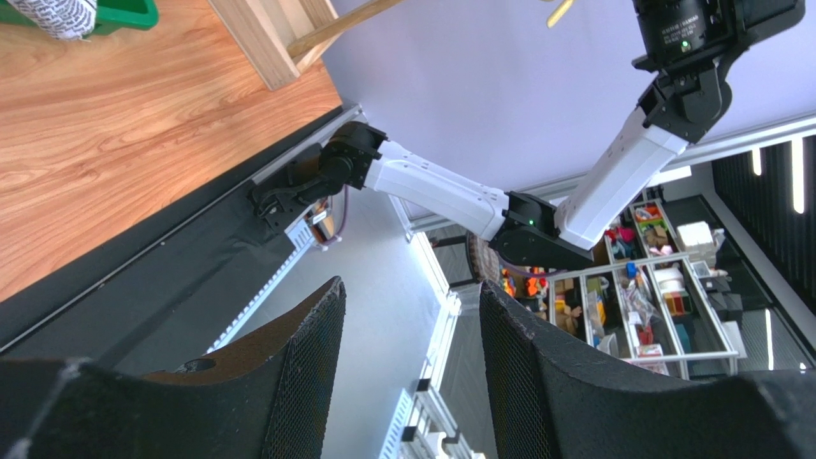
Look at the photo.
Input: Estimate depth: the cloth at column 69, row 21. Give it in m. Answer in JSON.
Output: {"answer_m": 0.312}
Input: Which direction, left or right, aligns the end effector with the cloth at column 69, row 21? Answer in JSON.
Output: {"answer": "left"}
